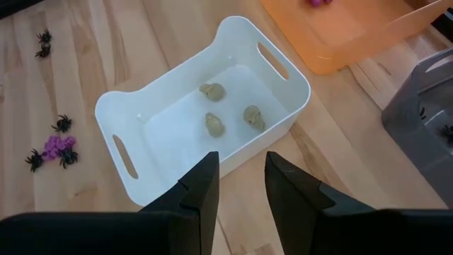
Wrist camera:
Question: Would cropping away the left half of this picture keep the part of the white tray seen at (153, 116) in view?
Answer: no

Question: Would pulling the orange tray seen at (338, 32) to the left bring it closer to the centre of the photo?
Answer: yes

